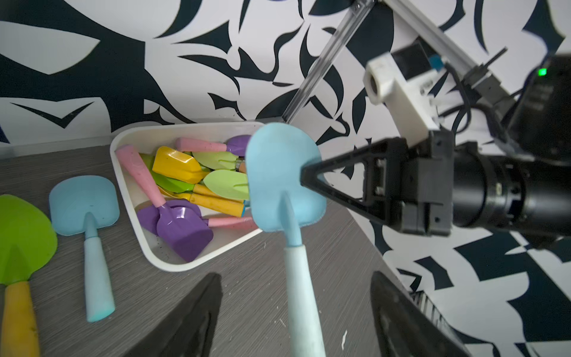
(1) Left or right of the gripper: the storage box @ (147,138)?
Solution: Left
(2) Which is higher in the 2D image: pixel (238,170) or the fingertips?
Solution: Pixel (238,170)
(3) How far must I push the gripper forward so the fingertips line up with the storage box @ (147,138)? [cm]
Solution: 28.7 centimeters
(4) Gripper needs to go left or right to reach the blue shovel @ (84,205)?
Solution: Left
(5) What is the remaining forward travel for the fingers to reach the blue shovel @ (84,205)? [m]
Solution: 0.186 meters
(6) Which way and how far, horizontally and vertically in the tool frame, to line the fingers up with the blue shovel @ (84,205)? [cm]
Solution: 31.4 centimeters left / 9.1 centimeters down
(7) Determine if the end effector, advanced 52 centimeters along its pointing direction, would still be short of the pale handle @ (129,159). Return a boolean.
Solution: False
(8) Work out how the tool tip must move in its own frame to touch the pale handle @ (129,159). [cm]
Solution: 24.3 centimeters left / 3.2 centimeters down / 21.4 centimeters forward
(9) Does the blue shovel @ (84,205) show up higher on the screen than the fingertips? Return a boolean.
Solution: True
